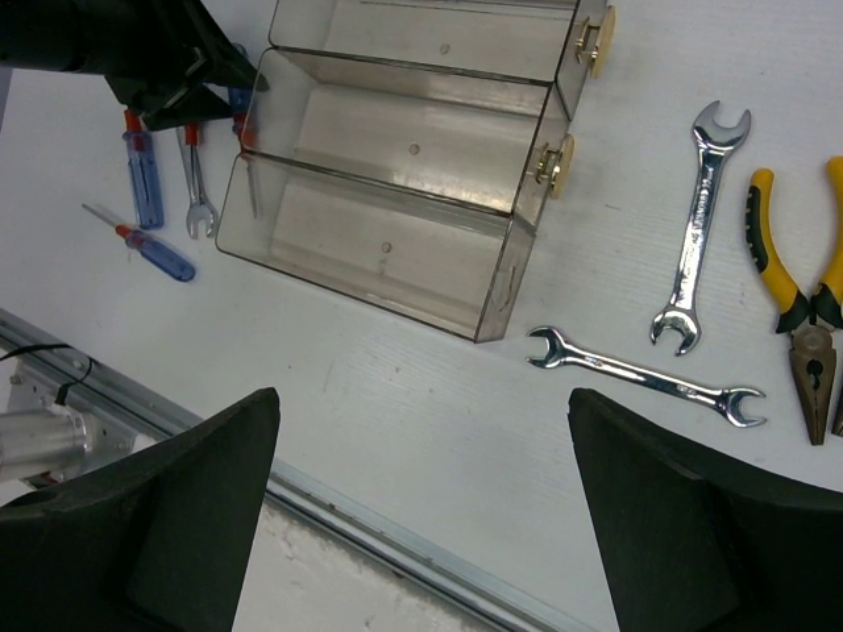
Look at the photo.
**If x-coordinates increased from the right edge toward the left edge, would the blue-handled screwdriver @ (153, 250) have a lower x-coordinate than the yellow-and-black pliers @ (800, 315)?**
No

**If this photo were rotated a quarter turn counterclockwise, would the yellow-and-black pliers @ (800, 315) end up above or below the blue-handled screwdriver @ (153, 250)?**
Above

